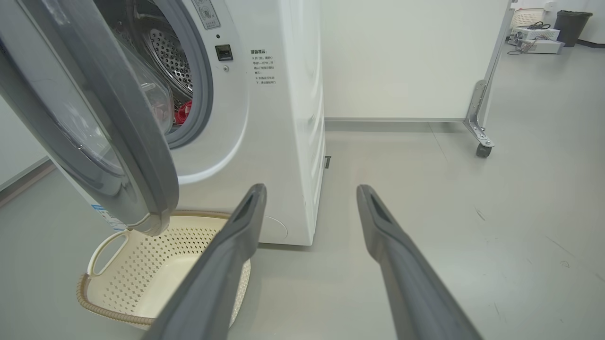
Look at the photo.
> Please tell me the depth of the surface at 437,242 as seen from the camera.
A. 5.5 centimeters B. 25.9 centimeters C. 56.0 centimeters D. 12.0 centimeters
C. 56.0 centimeters
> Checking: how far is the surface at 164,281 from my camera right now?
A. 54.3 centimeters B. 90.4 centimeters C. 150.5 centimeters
A. 54.3 centimeters
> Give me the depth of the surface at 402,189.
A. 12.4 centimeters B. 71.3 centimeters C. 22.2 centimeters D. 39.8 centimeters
B. 71.3 centimeters
